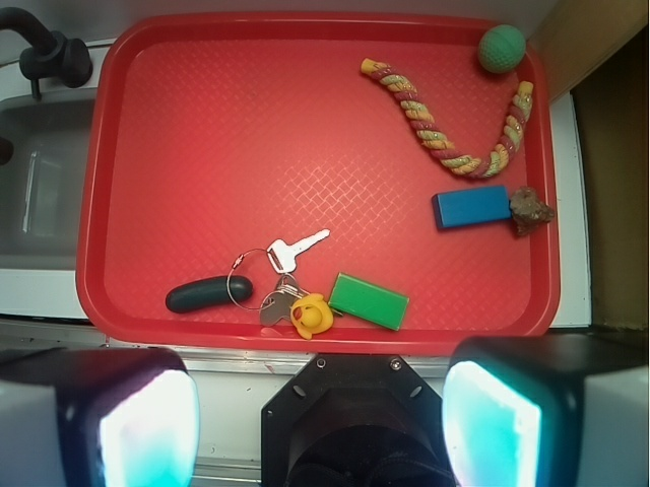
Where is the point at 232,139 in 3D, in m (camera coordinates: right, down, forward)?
(-0.068, -0.096, 0.294)

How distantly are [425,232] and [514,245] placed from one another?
3.09 inches

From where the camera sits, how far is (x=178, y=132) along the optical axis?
0.973 feet

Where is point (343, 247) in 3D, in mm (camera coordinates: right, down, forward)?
(29, -1, 283)

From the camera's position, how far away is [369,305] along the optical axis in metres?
0.264

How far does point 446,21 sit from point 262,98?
0.181m

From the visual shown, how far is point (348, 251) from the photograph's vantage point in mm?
282

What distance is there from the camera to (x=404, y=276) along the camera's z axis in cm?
27.9

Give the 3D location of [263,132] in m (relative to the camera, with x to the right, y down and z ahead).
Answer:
(-0.040, -0.103, 0.294)

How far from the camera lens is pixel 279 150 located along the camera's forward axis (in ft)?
0.959

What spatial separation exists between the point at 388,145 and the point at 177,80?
0.202 meters

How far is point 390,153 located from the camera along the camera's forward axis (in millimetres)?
290

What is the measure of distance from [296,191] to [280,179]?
0.056 ft

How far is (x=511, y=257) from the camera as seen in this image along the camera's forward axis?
27.9cm

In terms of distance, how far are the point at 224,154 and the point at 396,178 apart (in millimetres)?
151

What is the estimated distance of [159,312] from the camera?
28.1 centimetres

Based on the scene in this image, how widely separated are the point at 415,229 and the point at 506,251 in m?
0.080

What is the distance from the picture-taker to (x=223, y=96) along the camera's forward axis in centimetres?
29.9
